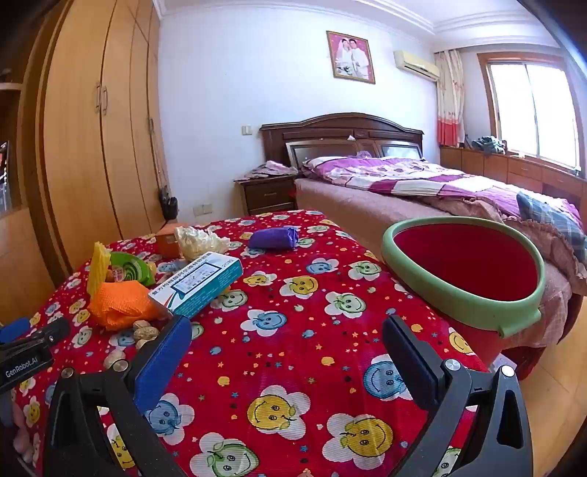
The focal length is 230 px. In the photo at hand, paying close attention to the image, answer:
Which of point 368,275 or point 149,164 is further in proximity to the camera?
point 149,164

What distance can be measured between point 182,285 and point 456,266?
417mm

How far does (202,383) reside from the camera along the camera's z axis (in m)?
0.131

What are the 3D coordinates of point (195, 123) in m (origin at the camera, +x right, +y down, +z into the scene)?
(-0.821, -1.130, 1.658)

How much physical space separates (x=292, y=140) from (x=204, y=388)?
7.035ft

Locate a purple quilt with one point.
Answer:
(422, 176)

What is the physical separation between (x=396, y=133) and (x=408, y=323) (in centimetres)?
281.3

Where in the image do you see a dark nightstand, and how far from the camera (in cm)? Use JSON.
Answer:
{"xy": [268, 195], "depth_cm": 175.7}

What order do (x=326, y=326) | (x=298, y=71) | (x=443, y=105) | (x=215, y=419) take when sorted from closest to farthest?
(x=215, y=419)
(x=326, y=326)
(x=298, y=71)
(x=443, y=105)

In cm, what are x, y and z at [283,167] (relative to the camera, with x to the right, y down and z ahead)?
(-4.0, -70.7, 182.1)

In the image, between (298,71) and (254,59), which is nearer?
(254,59)

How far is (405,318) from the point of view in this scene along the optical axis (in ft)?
0.525

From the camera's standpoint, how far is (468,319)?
14.5 centimetres

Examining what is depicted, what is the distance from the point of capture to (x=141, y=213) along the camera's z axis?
103.1cm

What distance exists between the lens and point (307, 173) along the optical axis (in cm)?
180.4

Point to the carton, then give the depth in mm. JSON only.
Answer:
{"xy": [198, 286], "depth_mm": 187}

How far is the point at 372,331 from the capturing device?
159 mm

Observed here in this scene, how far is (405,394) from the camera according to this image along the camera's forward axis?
10.2 centimetres

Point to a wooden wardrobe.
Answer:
[99,147]

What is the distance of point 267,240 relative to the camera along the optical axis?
1.062 ft

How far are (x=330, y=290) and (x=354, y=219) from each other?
35.85 inches
